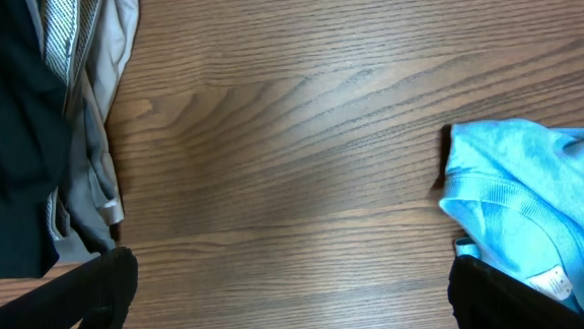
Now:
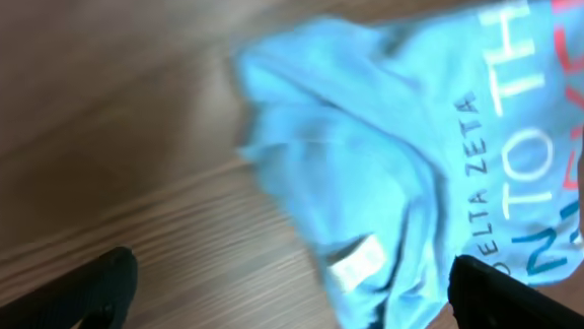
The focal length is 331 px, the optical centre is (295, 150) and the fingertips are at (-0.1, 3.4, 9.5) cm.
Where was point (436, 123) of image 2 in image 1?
out of view
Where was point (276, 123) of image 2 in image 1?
[469, 185]
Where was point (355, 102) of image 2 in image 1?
[535, 181]
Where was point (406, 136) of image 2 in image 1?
[572, 215]
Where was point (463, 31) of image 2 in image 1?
out of view
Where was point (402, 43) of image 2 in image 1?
[581, 146]
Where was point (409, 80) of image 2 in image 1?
out of view
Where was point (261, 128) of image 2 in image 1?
[455, 185]
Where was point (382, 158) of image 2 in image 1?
[549, 228]
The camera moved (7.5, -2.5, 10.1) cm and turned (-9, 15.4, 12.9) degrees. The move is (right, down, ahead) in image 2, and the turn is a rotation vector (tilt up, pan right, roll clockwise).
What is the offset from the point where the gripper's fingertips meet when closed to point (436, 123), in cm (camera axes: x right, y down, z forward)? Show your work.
Match in image 1: out of view, so can't triangulate
Depth ~ 20.8 cm
Right of the camera = (x - centre x) * depth / focal length = (436 - 295) * 20.8 / 331 = 8.9 cm
Down from the camera = (y - centre y) * depth / focal length = (123 - 150) * 20.8 / 331 = -1.7 cm
From the fingertips = (right, down, depth) - fingertips = (8.9, -1.7, 20.8) - (-0.1, 3.4, 9.5) = (9.0, -5.1, 11.3) cm
Between the fingers? no
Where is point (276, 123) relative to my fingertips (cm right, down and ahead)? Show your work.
Match in image 1: (469, 185)
Lens distortion: small
Without the rotation = (469, 185) rotated by (9, -15.4, -12.9) degrees = (366, 105)
Shift in x = 366 - 276 = 90 px
Pixels from centre = 366 - 295 = 71 px
Depth = (focal length * move right - pixels from centre * move ahead) / shift = (331 * 7.5 - 71 * 10.1) / 90 = (2482.5 - 717.1) / 90 = 1765.4 / 90 = 19.6 cm
Right of the camera = (x - centre x) * depth / focal length = (276 - 295) * 19.6 / 331 = -1.1 cm
Down from the camera = (y - centre y) * depth / focal length = (123 - 150) * 19.6 / 331 = -1.6 cm
From the fingertips = (right, down, depth) - fingertips = (-1.1, -1.6, 19.6) - (-0.1, 3.4, 9.5) = (-1.0, -5.0, 10.1) cm
Between the fingers? no
